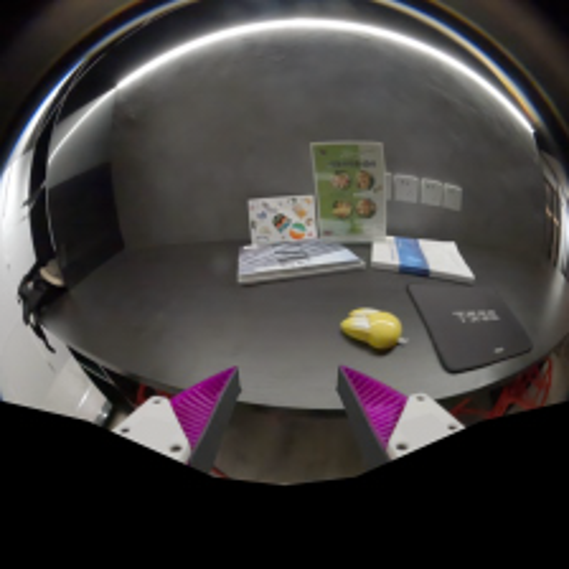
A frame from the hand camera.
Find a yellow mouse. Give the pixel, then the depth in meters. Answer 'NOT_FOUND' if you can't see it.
(374, 328), 0.297 m
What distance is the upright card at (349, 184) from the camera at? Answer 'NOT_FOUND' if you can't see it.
0.583 m
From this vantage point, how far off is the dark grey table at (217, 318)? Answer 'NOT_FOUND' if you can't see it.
0.388 m
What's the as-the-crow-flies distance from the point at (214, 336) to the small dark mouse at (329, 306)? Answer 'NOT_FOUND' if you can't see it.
NOT_FOUND
